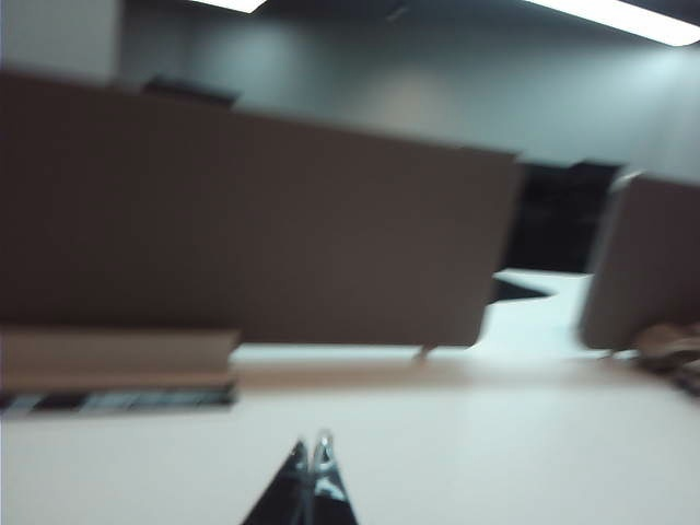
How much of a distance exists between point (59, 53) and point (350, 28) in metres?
1.526

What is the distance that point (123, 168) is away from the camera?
609 millimetres

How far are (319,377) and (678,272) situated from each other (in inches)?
25.88

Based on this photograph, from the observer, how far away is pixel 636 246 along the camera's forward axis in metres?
0.823

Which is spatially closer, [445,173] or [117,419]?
[117,419]

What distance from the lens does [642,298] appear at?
86.2cm

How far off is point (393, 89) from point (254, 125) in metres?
2.460

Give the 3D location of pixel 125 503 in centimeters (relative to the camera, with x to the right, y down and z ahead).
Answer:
(-18.7, 19.2, 39.9)

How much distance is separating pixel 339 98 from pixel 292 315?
248.4 centimetres

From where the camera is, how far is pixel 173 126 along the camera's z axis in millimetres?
606

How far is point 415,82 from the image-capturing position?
2.889 m

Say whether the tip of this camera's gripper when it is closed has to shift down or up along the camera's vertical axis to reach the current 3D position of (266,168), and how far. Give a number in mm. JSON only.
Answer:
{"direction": "up", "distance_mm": 162}

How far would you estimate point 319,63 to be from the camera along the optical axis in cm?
293.9

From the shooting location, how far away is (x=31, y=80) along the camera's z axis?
558 millimetres

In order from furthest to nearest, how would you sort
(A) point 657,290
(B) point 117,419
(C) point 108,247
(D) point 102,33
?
(D) point 102,33, (A) point 657,290, (C) point 108,247, (B) point 117,419

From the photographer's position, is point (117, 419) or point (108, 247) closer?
point (117, 419)

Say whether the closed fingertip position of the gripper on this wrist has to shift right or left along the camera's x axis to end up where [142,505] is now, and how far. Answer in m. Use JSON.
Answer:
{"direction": "left", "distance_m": 0.164}

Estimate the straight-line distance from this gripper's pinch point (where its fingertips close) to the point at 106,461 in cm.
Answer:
42.9

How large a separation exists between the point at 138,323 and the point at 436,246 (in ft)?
1.416

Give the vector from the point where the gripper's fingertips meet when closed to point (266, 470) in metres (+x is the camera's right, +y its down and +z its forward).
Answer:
(-0.076, 0.153, 0.364)

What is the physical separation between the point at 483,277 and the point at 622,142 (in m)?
2.484

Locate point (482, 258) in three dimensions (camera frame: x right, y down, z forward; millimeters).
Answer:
(191, -8, 767)

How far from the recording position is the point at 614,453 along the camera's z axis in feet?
1.877

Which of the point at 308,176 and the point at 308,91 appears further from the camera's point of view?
the point at 308,91

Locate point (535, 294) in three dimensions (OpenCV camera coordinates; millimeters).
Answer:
(416, 73, 1175)

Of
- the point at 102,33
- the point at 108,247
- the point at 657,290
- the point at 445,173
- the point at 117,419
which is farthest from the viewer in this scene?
the point at 102,33

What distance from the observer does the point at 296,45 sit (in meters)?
2.938
